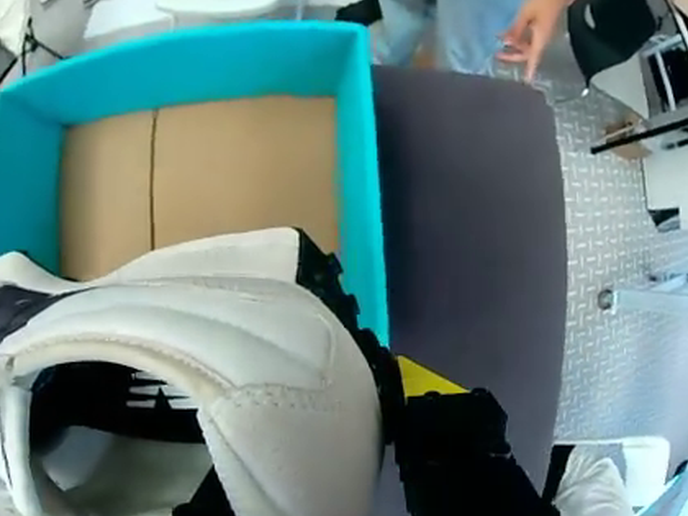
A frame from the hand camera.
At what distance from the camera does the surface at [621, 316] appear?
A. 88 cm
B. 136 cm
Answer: B. 136 cm
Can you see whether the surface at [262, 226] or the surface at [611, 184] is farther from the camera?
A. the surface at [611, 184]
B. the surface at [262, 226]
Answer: A. the surface at [611, 184]
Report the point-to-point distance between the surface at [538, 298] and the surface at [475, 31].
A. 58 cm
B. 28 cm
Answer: A. 58 cm
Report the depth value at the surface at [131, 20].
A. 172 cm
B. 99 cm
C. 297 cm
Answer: B. 99 cm
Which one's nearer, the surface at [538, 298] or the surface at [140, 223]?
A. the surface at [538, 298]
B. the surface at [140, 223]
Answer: B. the surface at [140, 223]
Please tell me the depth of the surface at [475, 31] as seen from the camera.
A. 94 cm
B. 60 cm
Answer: B. 60 cm
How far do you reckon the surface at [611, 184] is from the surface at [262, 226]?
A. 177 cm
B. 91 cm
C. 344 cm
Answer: A. 177 cm
